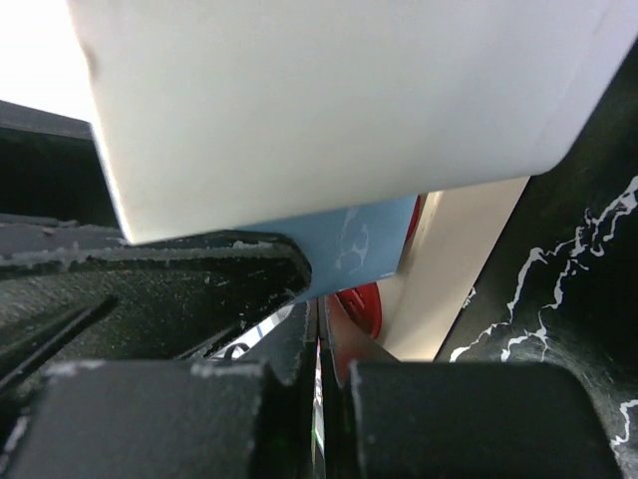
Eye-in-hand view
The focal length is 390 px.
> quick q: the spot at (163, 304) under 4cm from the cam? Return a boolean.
False
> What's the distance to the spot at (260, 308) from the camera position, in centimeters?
Maybe 7.8cm.
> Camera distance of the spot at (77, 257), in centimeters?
The camera is 5.7cm from the spot at (77, 257).
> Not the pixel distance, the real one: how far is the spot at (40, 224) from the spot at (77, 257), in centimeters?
1.0cm or so.
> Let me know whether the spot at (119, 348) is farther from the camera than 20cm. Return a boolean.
False
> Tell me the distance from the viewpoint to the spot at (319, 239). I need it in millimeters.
The depth is 83mm.
